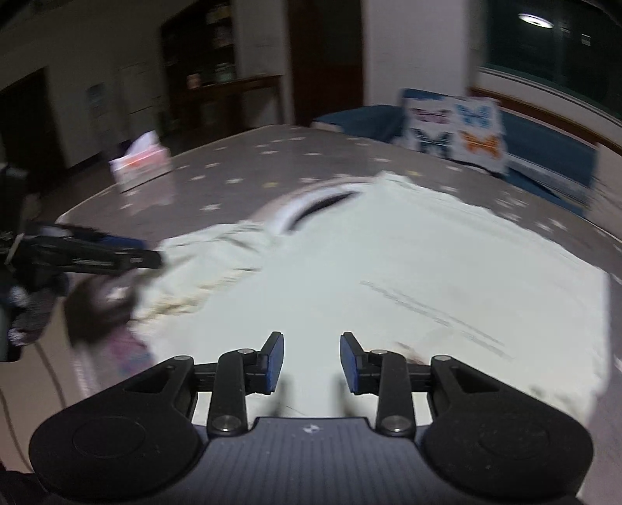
Q1. Checking: how far is the surface at (x=389, y=141) from my camera right now? In m, please. Reply in plain English.
A1. Looks like 1.68 m.

Q2. Which is farther away in this picture, the surface at (x=218, y=232) or the surface at (x=411, y=62)? Reply in plain English.
A2. The surface at (x=411, y=62) is more distant.

Q3. Is the surface at (x=102, y=89) farther from the camera than the surface at (x=201, y=462)?
A3. yep

Q4. I need to know: is the surface at (x=158, y=121) over 2 m from the camera?
A4. yep

Q5. What's the depth of the surface at (x=112, y=146) in this frame? In m, please. Reply in plain English.
A5. 3.46 m from the camera.

Q6. Between the surface at (x=112, y=146) and the surface at (x=218, y=232), how far is it? In m, please. Reply in plain English.
A6. Somewhere around 4.74 m.

